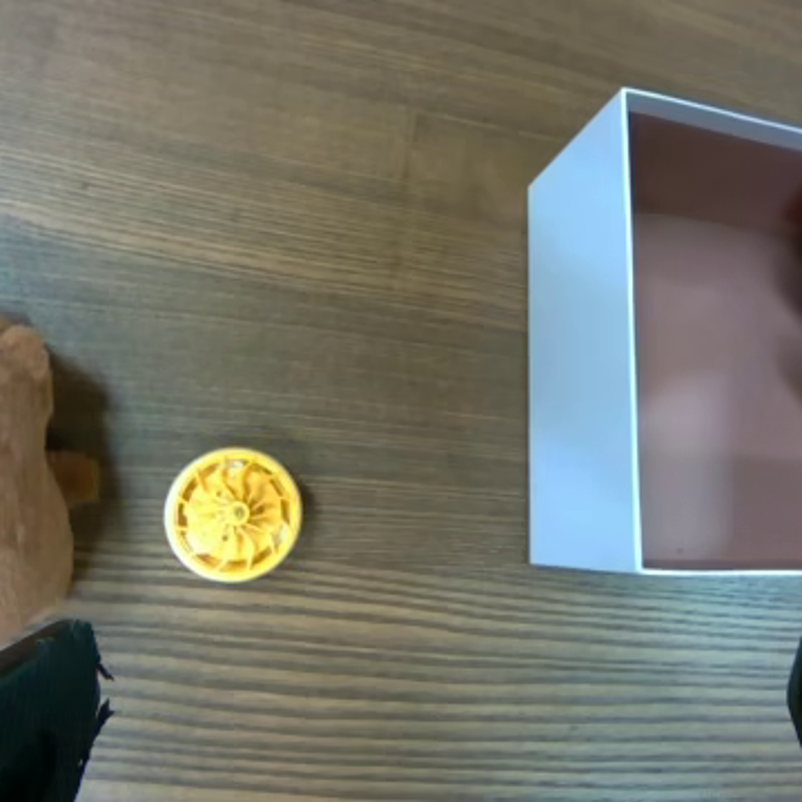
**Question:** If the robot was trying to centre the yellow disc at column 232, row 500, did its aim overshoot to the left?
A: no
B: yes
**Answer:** A

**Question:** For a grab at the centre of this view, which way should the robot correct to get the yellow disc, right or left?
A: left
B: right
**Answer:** A

